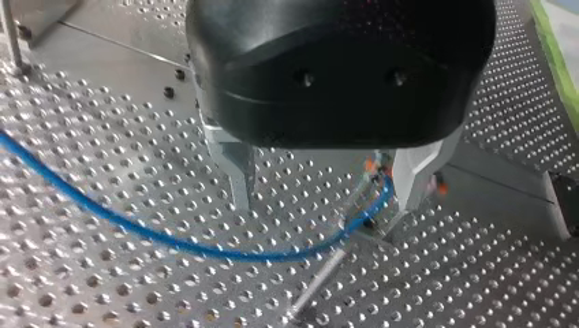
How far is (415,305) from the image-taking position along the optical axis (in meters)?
0.340

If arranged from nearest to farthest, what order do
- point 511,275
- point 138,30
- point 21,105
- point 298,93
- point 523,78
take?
point 298,93 < point 21,105 < point 511,275 < point 138,30 < point 523,78

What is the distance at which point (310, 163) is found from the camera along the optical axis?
409mm

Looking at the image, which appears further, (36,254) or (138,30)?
(138,30)

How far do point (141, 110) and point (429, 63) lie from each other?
350mm

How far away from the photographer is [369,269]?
1.146ft

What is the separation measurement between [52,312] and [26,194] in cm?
9.2

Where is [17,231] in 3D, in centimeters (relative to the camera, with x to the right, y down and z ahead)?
(-19.0, 3.8, 28.6)

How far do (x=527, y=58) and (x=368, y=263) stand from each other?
0.573m

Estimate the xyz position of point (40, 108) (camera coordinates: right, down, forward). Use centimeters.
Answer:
(-21.2, -5.7, 34.7)

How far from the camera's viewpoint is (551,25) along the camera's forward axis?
86.7cm

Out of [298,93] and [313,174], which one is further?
[313,174]

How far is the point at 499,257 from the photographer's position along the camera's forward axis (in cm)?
40.6

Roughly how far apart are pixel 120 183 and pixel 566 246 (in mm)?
452

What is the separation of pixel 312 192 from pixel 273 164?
45 mm

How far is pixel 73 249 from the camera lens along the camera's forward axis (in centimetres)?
28.8

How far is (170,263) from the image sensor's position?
29.9 cm

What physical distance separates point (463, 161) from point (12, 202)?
44.1 centimetres

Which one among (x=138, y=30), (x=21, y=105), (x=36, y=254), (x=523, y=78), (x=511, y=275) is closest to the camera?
(x=36, y=254)

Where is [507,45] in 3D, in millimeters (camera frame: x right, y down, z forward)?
(371, -228, 724)

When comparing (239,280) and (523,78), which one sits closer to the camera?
(239,280)

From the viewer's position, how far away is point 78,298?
26.7 cm

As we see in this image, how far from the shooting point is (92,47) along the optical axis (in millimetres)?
411
